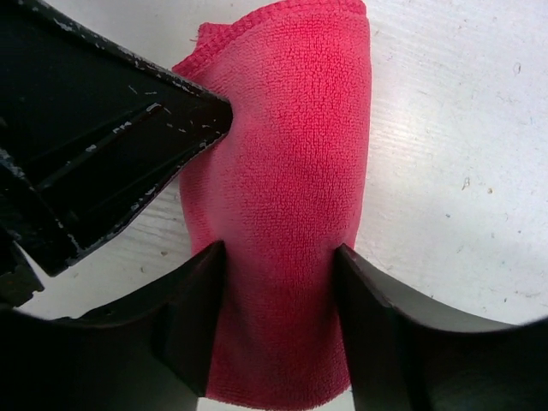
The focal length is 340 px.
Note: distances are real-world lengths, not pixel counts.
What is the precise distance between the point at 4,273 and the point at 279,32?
0.111 metres

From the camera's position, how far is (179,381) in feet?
0.286

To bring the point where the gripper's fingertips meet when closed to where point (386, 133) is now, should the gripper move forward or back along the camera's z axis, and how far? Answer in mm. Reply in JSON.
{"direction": "forward", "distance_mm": 29}

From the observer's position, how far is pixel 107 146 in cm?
10.1

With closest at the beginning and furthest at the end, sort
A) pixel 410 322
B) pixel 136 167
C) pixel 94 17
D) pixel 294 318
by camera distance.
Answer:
1. pixel 410 322
2. pixel 136 167
3. pixel 294 318
4. pixel 94 17

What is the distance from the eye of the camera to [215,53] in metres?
0.137

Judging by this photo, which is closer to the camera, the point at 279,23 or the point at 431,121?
the point at 279,23

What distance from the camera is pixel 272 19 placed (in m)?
0.122

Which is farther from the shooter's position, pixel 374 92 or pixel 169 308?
pixel 374 92

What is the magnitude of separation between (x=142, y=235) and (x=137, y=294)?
0.099m

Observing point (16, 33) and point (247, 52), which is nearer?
point (16, 33)

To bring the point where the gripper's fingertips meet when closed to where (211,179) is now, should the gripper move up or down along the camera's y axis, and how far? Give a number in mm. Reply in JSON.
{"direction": "up", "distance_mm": 31}

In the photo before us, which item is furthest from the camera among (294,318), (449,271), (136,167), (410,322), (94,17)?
(449,271)

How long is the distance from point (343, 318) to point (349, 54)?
0.324 feet

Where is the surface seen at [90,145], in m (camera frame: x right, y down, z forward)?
(-0.055, -0.019, 0.097)

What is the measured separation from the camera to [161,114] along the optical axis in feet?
0.371

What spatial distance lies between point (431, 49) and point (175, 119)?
0.451ft

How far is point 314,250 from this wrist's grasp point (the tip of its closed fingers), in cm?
2.6

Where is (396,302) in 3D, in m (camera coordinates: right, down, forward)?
(0.028, 0.023, 0.083)

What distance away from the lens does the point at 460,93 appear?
0.177 metres

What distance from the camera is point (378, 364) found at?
8.3cm

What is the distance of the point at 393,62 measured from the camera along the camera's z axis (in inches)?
6.79

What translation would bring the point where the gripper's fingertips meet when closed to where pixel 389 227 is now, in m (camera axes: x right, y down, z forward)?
(0.062, -0.009, 0.039)

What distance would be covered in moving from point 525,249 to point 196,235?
7.40 inches

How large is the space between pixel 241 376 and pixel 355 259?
68 mm

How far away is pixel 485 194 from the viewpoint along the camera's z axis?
18.8 cm

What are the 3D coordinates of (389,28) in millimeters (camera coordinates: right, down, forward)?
(55, -93, 170)
